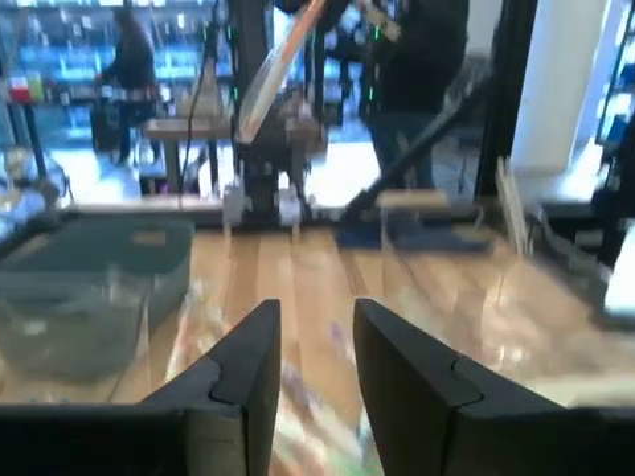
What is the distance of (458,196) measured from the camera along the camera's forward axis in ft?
2.40

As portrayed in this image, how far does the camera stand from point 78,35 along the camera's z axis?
3.60m

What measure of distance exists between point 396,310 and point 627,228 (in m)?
0.51

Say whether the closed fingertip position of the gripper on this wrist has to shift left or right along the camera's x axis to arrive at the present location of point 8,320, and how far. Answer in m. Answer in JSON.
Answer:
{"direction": "left", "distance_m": 0.248}

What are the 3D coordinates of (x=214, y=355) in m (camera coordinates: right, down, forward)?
(-0.017, 0.020, 0.071)

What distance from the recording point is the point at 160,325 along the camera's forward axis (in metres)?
0.42

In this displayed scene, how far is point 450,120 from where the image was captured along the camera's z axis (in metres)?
0.65

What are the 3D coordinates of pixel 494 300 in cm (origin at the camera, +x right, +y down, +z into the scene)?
(19.5, 7.0, 49.0)

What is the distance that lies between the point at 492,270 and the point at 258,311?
0.52m

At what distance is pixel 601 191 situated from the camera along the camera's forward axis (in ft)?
2.51

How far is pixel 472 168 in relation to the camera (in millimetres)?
698

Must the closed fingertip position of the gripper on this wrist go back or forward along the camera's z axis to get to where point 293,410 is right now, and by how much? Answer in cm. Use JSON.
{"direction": "forward", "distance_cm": 21.1}

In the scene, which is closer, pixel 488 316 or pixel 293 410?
pixel 293 410

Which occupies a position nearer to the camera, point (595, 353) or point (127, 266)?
point (595, 353)

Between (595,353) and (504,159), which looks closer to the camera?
(595,353)

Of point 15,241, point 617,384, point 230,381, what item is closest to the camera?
point 230,381

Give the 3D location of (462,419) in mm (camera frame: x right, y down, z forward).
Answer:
(19, 24, 57)

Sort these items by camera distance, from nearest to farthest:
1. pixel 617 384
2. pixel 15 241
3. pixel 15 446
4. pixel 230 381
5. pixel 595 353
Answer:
pixel 15 446
pixel 230 381
pixel 617 384
pixel 595 353
pixel 15 241

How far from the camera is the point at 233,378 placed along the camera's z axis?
0.06m

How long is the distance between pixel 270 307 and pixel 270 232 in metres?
0.58

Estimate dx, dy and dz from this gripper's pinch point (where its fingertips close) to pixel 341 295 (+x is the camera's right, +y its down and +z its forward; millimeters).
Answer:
(26, 46, 386)

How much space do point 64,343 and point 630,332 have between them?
515 millimetres

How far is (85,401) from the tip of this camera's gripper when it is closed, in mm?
306

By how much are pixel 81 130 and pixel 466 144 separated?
13.201ft

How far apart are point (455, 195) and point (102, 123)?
3762 millimetres

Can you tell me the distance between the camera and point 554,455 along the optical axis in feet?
0.14

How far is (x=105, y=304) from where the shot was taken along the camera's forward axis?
298mm
